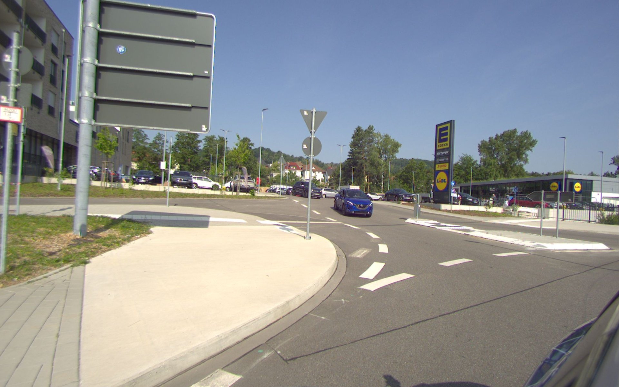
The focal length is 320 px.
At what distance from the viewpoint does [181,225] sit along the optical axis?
11.0 m

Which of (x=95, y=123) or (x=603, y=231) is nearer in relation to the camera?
(x=95, y=123)

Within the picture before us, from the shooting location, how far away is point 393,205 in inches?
1211

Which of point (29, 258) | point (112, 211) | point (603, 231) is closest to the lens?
point (29, 258)

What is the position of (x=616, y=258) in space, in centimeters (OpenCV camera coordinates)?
(895, 189, 921)

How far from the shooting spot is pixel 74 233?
730cm

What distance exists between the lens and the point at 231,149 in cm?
2640

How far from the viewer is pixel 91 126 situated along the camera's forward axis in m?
7.42

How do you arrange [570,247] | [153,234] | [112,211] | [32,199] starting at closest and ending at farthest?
[153,234], [570,247], [112,211], [32,199]

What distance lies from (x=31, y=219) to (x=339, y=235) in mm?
9109

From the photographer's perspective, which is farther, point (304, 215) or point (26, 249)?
point (304, 215)

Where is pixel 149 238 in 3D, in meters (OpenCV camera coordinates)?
(-3.98, 1.20, 8.17)

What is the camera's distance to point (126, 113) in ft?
25.6

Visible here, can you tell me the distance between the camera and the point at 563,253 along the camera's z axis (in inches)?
388

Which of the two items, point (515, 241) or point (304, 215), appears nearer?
point (515, 241)

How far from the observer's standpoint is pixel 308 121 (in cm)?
959

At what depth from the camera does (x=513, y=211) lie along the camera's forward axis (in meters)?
30.1

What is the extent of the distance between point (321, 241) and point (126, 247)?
4810mm

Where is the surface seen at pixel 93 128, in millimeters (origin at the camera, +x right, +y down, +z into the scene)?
(-5003, -1393, 7541)

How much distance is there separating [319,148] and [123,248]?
5.65 meters

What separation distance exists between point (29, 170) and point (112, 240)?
2018 cm

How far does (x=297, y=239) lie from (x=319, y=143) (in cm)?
281

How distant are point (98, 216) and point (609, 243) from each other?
62.2 ft
